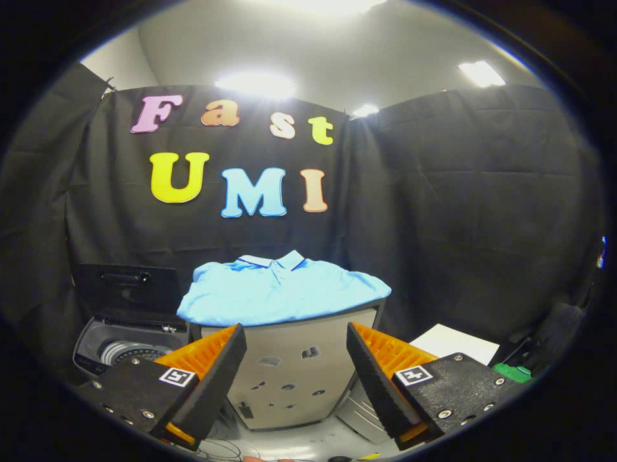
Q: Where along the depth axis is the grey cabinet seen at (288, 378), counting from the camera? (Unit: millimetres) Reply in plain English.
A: That's 352 millimeters.
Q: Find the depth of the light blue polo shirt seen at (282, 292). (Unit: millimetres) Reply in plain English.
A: I'd say 359 millimeters.
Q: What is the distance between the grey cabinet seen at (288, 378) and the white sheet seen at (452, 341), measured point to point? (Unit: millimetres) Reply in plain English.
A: About 595 millimeters apart.
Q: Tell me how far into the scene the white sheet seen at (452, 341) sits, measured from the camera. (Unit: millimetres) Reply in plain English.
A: Depth: 516 millimeters.
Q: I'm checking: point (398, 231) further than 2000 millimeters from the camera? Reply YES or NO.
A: NO
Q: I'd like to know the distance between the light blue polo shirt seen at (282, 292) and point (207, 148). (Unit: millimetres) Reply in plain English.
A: approx 982 millimeters
